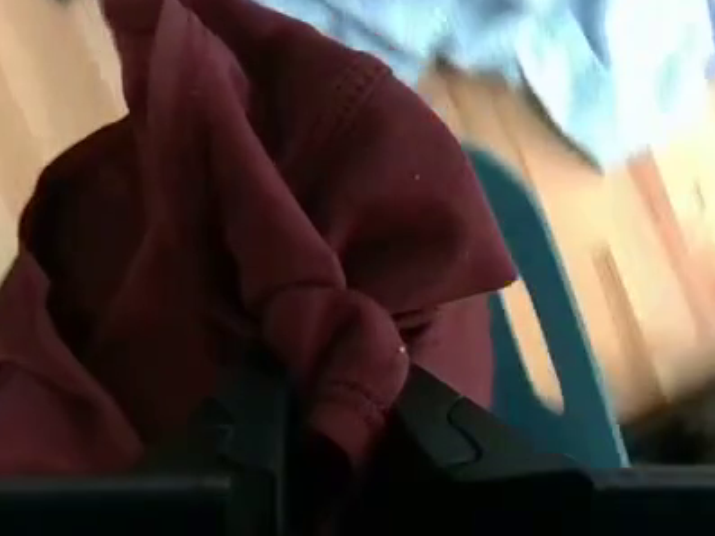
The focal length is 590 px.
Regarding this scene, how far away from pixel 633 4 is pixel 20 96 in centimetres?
32.8

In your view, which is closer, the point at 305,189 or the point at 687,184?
the point at 305,189

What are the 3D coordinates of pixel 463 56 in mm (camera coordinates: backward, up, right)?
(-316, 111, 54)

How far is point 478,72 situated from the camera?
0.322 meters

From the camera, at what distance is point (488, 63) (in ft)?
1.053

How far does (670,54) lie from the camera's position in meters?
0.349

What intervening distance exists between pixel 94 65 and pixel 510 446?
28.0cm

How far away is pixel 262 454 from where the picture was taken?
0.202 ft

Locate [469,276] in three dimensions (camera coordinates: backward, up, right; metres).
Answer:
(-0.110, -0.001, 0.020)

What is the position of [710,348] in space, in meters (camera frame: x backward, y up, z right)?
(-0.372, -0.046, 0.202)

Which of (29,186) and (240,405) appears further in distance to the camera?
(29,186)

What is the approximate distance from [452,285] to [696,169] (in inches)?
12.20

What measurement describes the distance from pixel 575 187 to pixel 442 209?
255 millimetres

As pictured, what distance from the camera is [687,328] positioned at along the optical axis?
36.7 cm

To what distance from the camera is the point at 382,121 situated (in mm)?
111

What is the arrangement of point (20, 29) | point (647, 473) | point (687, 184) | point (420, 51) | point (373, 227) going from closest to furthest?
point (647, 473) → point (373, 227) → point (20, 29) → point (420, 51) → point (687, 184)

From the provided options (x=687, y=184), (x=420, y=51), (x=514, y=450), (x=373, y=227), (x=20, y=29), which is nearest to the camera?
(x=514, y=450)

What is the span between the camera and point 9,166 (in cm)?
26.5

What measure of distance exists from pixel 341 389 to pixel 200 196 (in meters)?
0.048

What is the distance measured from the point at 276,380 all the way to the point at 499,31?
11.45 inches

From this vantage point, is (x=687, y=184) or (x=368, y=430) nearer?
(x=368, y=430)

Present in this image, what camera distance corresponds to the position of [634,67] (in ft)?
1.128

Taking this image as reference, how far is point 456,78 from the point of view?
0.320 m
